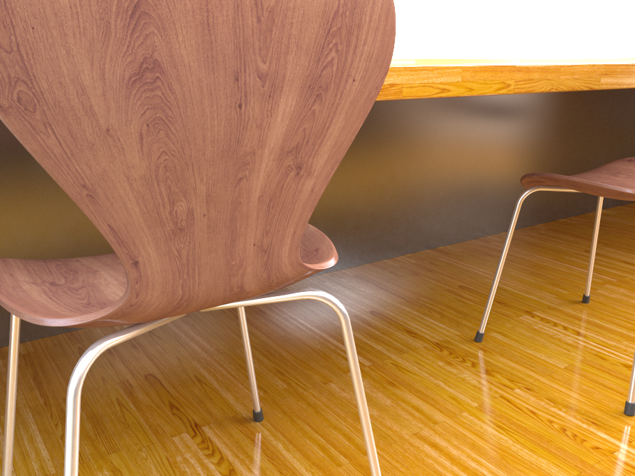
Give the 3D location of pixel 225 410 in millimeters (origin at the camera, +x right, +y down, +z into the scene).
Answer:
(-167, 315, 1123)

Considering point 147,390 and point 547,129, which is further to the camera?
point 547,129

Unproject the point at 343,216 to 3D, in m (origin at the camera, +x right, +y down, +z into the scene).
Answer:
(0.08, -0.06, 1.82)

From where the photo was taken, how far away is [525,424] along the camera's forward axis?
108 centimetres

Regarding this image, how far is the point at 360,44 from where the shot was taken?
1.97 ft

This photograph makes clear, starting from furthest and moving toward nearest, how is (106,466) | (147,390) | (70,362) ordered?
(70,362), (147,390), (106,466)

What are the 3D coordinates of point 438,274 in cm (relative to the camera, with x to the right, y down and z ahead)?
(36, 11, 182)

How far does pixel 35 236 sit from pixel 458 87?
950mm

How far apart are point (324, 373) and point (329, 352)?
0.31 feet

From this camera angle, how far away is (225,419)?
3.60 feet

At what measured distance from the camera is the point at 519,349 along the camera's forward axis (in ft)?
4.44

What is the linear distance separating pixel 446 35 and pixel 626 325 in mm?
1397

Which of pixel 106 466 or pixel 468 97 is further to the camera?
pixel 468 97

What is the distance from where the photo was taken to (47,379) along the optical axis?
1.24m

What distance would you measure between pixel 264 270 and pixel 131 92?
0.23 meters

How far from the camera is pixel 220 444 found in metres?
1.02

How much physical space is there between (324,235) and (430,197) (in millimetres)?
1273

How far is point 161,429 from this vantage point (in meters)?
1.07

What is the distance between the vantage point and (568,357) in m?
1.31

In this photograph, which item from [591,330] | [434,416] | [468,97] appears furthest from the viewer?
[468,97]

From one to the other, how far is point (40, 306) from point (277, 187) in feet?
0.85

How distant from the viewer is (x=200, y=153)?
1.77 ft

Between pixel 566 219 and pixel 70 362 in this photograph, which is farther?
pixel 566 219
